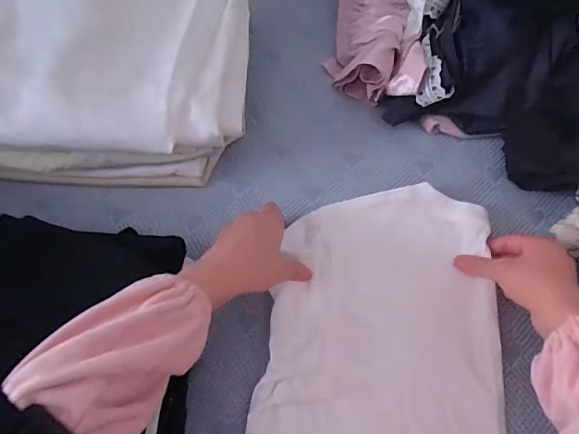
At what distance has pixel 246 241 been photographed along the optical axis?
1.175 feet

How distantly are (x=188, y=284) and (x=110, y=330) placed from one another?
0.178ft

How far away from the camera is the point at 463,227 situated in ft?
1.412

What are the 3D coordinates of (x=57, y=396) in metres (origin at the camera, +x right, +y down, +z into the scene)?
(-0.121, 0.095, 0.234)

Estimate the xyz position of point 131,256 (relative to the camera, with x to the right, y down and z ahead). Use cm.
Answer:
(-15.2, 4.0, 43.2)

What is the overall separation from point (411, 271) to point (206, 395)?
0.226 m

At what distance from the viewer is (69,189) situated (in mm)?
505

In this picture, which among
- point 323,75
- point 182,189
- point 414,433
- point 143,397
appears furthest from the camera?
point 323,75

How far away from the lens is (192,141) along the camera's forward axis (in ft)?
1.409

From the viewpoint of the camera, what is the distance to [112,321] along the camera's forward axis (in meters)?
0.265

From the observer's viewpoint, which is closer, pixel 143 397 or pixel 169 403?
pixel 143 397

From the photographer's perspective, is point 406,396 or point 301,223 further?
point 301,223

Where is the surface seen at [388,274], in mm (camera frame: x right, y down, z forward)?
(101, 59, 423)

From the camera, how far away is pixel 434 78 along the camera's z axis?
1.477 feet

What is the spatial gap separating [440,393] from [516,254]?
0.482 feet

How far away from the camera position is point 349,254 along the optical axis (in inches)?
16.83

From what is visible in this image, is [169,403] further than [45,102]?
No

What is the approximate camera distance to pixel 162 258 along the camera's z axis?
1.386 feet

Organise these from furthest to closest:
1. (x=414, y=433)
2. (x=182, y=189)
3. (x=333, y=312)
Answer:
(x=182, y=189) → (x=333, y=312) → (x=414, y=433)

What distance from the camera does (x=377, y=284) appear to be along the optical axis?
1.370ft

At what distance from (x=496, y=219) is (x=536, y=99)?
138 millimetres

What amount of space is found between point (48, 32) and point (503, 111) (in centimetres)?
48.3

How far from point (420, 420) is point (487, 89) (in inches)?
13.72
